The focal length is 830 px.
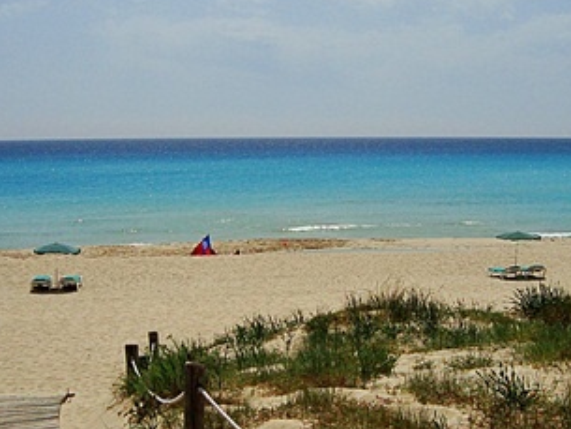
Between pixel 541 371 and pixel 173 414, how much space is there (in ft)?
12.5

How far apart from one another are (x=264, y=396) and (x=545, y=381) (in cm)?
281

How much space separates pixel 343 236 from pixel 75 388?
29554 mm

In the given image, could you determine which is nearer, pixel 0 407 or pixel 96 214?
pixel 0 407

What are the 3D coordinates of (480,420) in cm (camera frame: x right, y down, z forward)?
(168, 178, 704)

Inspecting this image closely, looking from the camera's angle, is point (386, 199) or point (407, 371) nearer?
point (407, 371)

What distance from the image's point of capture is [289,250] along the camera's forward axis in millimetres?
35031

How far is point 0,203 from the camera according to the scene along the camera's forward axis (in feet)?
194

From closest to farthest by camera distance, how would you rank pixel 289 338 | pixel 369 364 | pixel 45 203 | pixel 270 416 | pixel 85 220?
pixel 270 416
pixel 369 364
pixel 289 338
pixel 85 220
pixel 45 203

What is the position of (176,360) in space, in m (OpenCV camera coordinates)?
(-1.21, 1.63, 9.15)

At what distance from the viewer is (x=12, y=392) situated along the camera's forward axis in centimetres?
1170

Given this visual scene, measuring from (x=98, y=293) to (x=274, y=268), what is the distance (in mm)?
6621

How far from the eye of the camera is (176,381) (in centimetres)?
870

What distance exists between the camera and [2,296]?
22.8m

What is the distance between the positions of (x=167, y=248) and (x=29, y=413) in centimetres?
2706

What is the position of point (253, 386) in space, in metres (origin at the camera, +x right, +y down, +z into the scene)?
(-0.34, 1.84, 8.74)

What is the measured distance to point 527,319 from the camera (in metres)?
12.6

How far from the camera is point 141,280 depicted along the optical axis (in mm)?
25734

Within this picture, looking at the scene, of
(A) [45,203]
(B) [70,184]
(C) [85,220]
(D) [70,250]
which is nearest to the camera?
(D) [70,250]

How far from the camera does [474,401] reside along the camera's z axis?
7.51 m

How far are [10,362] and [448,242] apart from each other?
26565mm

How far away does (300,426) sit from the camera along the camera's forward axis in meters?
7.15

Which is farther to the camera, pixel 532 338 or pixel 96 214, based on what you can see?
pixel 96 214
